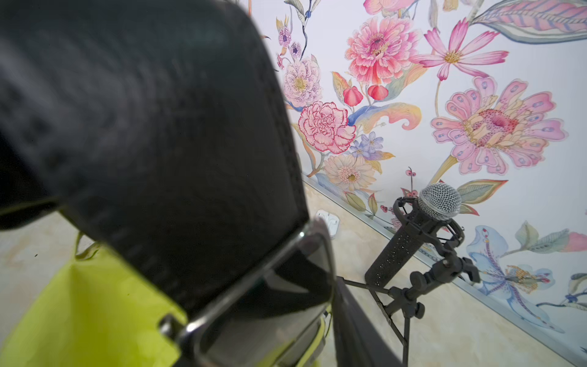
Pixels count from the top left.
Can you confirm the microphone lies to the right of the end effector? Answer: Yes
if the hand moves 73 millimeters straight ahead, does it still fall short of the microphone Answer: Yes
